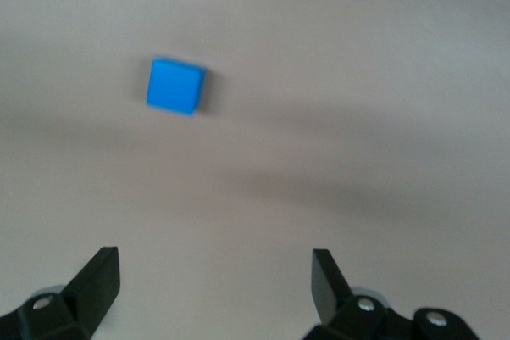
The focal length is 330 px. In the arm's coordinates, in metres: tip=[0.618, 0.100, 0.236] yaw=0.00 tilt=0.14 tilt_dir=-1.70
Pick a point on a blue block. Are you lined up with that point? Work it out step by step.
Blue block: at (175, 81)
Going straight down, the gripper lands at: (233, 137)
Error right in the picture ≈ -0.057 m
Error up in the picture ≈ 0.070 m
Picture right, in the arm's axes = (cos(yaw), sin(yaw)) = (cos(0.00), sin(0.00)) = (1.000, 0.000)
Picture up, in the arm's axes = (-sin(yaw), cos(yaw)) = (0.000, 1.000)
Move = error right × picture right + error up × picture up = -0.057 × (1.000, 0.000) + 0.070 × (0.000, 1.000) = (-0.057, 0.070) m
New position = tip + move = (0.618, 0.100) + (-0.057, 0.070) = (0.561, 0.170) m
Distance to move = √((-0.057)² + 0.070²) = 0.090 m
Lined up (within 0.02 m)? 0.090 ≥ 0.02, so no
